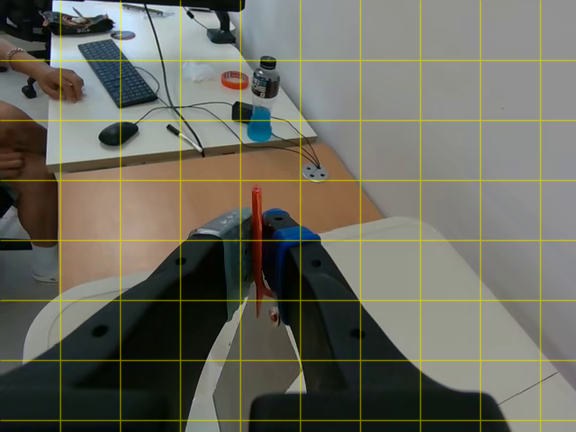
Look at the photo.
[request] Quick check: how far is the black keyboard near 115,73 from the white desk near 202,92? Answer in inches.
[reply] Straight-line distance, the black keyboard near 115,73 to the white desk near 202,92: 10.5 inches.
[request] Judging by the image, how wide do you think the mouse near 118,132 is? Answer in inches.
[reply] Width-wise, the mouse near 118,132 comes in at 2.3 inches.
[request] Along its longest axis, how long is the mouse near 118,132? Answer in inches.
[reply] The estimate for the length of the mouse near 118,132 is 4.1 inches.
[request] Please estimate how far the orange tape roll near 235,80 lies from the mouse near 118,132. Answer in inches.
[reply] distance from the orange tape roll near 235,80 to the mouse near 118,132 is roughly 18.1 inches
